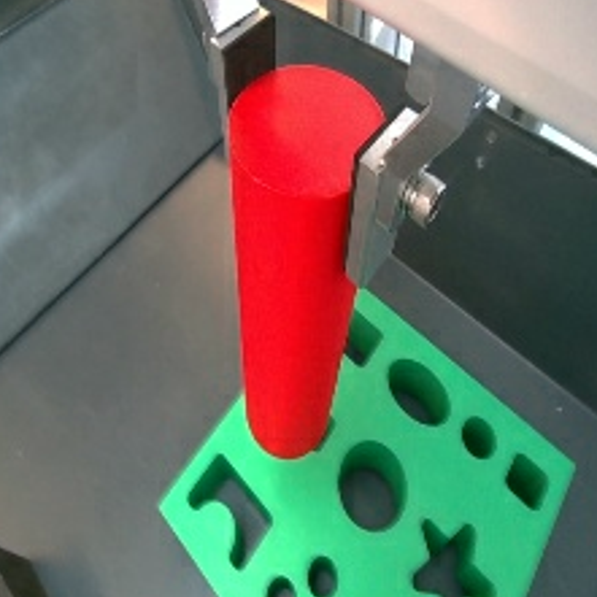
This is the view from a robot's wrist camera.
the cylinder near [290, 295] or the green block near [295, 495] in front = the cylinder
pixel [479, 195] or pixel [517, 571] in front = pixel [517, 571]
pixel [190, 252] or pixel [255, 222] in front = pixel [255, 222]
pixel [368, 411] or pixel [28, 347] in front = pixel [368, 411]
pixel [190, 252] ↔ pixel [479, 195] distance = 31.5 centimetres
